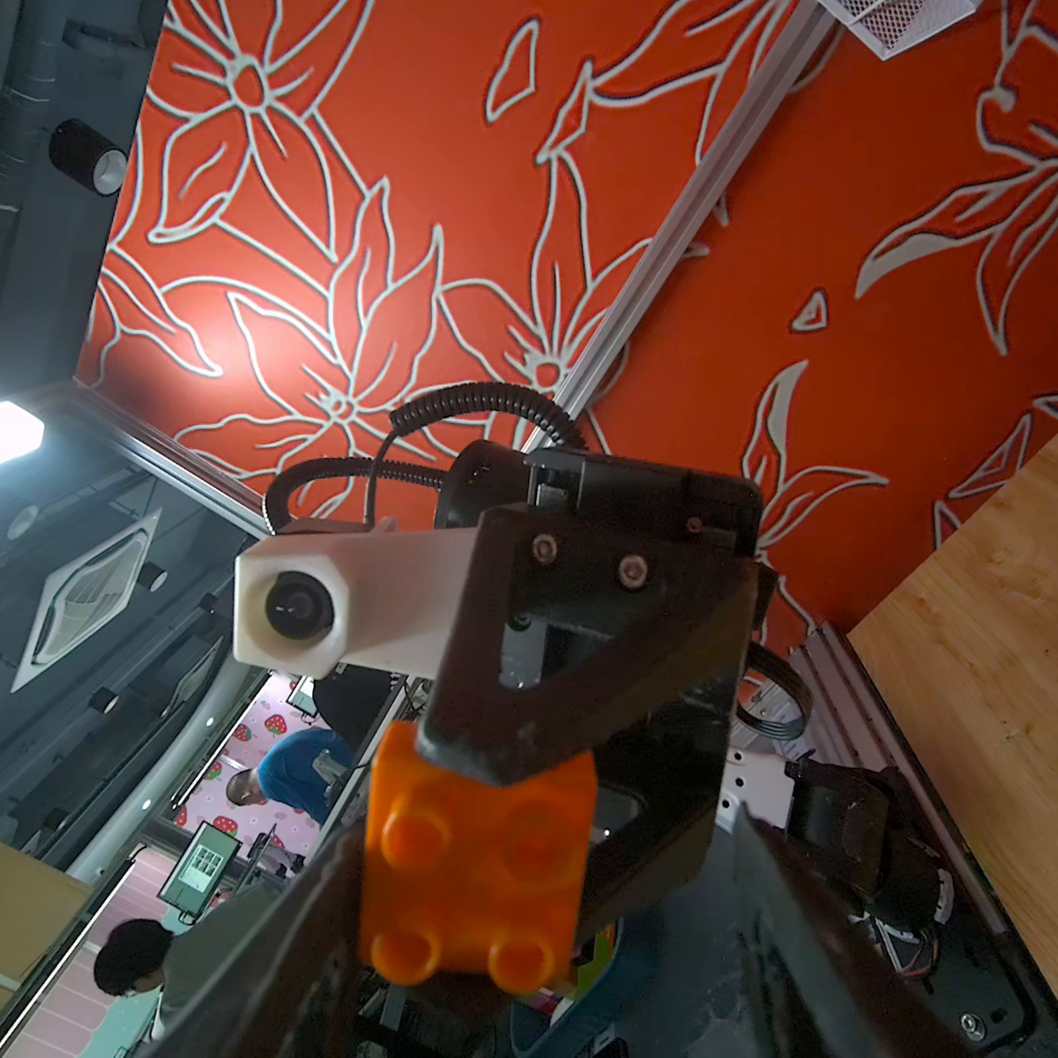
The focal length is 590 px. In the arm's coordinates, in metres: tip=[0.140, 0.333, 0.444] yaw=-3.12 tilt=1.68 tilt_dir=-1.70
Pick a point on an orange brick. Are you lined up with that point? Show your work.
Orange brick: pixel (477, 853)
Where the gripper would land if it went straight down: (554, 853)
Offset right in the image ≈ 0.000 m
Offset up in the image ≈ -0.008 m
Image right, in the arm's axes = (cos(yaw), sin(yaw)) = (cos(-3.12), sin(-3.12)) = (-1.000, -0.022)
Image up, in the arm's axes = (-sin(yaw), cos(yaw)) = (0.022, -1.000)
Move = offset right × image right + offset up × image up = 0.000 × (-1.000, -0.022) + (-0.008) × (0.022, -1.000) = (0.000, 0.008) m
New position = tip + move = (0.140, 0.333) + (0.000, 0.008) = (0.140, 0.341) m
Distance to move = √(0.000² + 0.008²) = 0.008 m
Lined up (within 0.02 m)? 0.008 < 0.02, so yes
